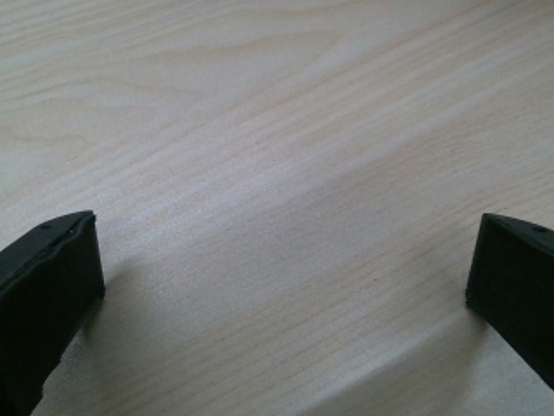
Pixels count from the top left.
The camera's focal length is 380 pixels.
> Is it more than 2 inches from the camera to the spot at (68, 134)? Return a boolean.
true
> Which one's further back, the spot at (430, 307) or the spot at (331, 97)?
the spot at (331, 97)
> How far is the spot at (115, 253) from the spot at (430, 307)?
about 3.2 inches
> Can you tell how far the spot at (151, 221) is from the camera?
about 4.0 inches
> How far apart, point to point, are the spot at (151, 221) and the spot at (68, 134)?
about 1.7 inches
> Give me the range from the camera to the spot at (537, 359).
about 2.8 inches
